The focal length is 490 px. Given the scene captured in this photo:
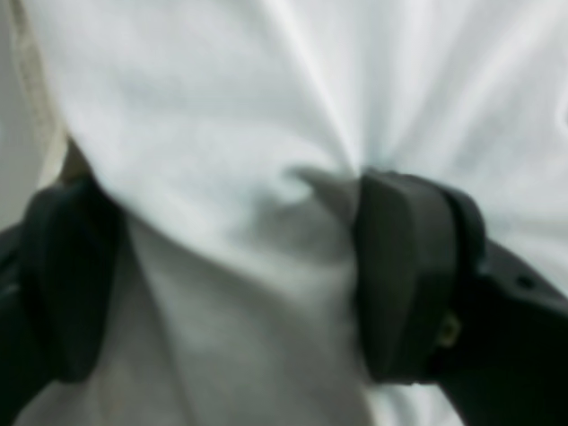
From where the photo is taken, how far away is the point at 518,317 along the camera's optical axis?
7.3 centimetres

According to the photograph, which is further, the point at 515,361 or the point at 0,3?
the point at 0,3

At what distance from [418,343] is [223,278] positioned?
41 millimetres

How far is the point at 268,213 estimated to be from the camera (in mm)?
108

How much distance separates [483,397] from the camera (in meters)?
0.081

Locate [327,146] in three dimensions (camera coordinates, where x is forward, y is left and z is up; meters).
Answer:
(0.111, -0.009, 0.015)

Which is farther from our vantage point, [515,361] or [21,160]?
[21,160]

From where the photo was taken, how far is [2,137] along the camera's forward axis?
0.111 metres

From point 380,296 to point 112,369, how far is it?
6.1 cm

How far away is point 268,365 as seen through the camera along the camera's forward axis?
0.106 meters

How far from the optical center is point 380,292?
0.094 m

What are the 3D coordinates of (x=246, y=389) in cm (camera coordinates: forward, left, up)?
(10.6, 0.8, -3.9)

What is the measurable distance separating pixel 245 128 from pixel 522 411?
7.3 centimetres

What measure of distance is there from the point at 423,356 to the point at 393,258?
18 millimetres

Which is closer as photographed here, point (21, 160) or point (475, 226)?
point (475, 226)

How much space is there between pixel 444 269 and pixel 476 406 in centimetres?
2.5

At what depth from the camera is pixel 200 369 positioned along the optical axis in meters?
0.104

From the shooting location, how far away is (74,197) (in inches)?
3.33

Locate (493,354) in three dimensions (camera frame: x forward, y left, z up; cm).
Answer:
(7.8, -3.3, -2.2)

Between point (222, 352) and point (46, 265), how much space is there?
1.72 inches

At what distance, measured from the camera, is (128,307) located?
0.107 meters
